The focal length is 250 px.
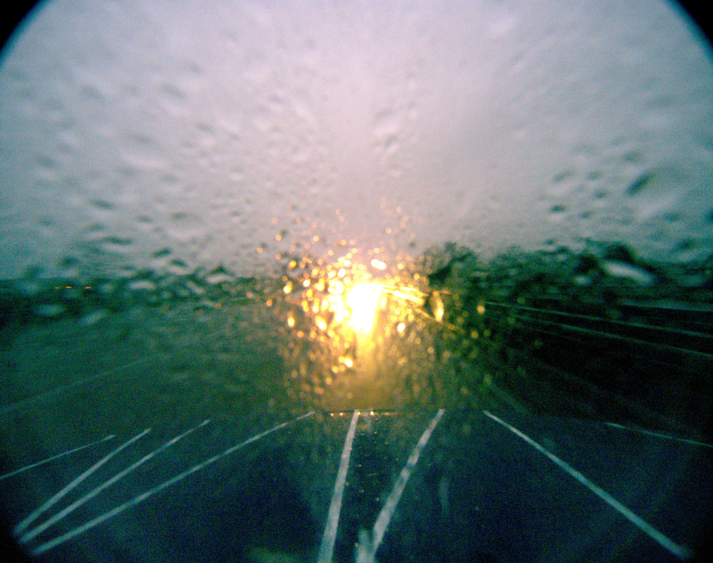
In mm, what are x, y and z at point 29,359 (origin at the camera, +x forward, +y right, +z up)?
(6481, -8496, -1945)

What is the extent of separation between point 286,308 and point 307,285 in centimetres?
5257

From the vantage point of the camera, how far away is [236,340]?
774 cm

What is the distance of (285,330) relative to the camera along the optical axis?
924 centimetres

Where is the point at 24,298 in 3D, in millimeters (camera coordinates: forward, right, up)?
(17355, -23136, -1023)

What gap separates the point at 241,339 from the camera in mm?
8020

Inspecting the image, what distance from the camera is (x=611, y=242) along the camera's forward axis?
41224 mm

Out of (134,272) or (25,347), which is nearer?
(25,347)

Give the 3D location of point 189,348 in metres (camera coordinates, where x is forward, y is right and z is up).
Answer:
(7.03, -4.72, -1.79)

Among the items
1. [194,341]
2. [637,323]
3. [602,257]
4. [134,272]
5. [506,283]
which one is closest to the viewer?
[637,323]

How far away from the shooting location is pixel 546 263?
6011 centimetres

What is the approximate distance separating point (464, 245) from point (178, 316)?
185 ft

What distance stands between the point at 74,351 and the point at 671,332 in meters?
12.7

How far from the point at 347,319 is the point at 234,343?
5.12m

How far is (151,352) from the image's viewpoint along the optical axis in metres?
6.83

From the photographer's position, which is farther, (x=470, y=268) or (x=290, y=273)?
(x=470, y=268)

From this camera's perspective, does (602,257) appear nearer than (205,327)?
No

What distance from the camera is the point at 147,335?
9090 mm

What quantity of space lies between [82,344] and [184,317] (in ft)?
20.8

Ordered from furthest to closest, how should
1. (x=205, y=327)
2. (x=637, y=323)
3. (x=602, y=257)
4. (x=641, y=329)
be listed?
(x=602, y=257)
(x=205, y=327)
(x=641, y=329)
(x=637, y=323)

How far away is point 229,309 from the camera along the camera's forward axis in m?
17.7

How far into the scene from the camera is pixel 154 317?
14569mm

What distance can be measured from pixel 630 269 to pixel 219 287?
71.0 metres
